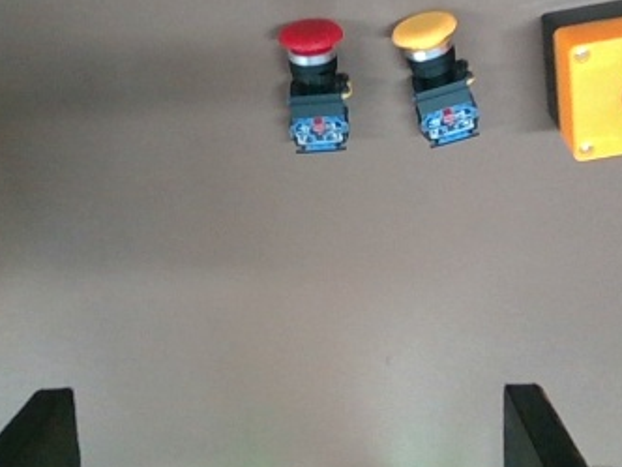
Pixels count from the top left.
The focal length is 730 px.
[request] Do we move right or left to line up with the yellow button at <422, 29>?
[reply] Right.
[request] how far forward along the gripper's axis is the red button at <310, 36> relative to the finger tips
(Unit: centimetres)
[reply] 27.0cm.
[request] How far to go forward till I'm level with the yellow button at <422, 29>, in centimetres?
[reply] 26.7cm.
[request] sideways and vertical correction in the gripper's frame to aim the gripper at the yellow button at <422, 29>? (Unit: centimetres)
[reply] Right 6.2cm, up 9.0cm.
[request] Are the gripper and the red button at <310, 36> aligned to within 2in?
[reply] No.
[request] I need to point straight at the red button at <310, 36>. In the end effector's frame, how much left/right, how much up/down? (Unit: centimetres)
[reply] Left 0.3cm, up 8.6cm.
